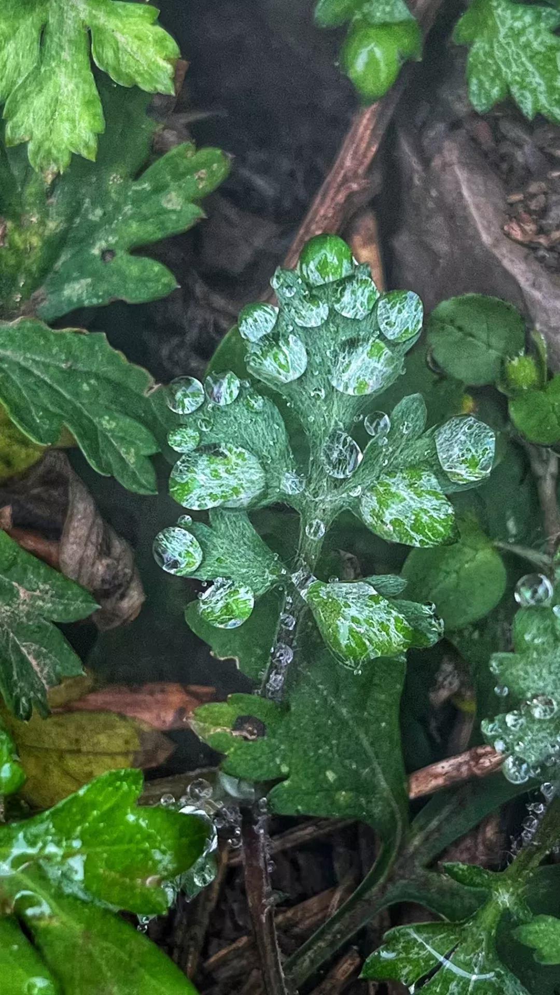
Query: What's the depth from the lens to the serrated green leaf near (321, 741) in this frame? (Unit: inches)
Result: 4.4 inches.
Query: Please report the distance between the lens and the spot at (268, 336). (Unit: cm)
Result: 11.0 centimeters.
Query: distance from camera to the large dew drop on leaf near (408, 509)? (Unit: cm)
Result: 10.5 centimeters.
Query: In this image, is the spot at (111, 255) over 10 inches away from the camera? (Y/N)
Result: N.
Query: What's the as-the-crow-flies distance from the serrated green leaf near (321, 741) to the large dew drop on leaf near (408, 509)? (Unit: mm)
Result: 22 millimeters.
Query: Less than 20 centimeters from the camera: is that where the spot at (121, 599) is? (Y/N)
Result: Y.
